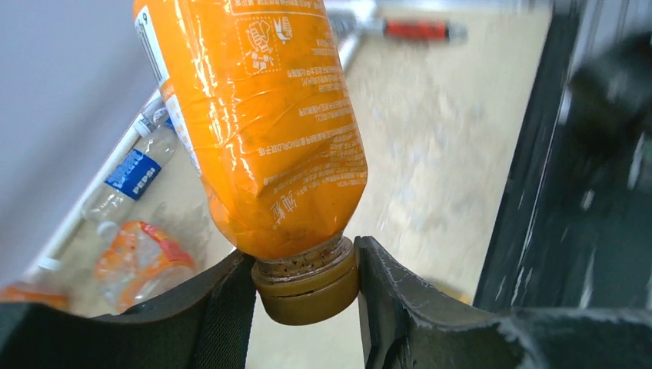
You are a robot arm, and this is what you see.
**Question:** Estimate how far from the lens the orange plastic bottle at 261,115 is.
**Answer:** Roughly 9.6 cm.

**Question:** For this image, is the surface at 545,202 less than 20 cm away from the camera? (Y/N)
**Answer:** N

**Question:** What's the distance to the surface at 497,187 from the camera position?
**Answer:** Somewhere near 42.0 cm.

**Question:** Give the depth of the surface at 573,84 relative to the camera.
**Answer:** Approximately 32.6 cm.

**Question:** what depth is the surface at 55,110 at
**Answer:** 57.1 cm from the camera.

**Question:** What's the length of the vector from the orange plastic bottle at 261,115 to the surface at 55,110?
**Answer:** Around 66.9 cm.

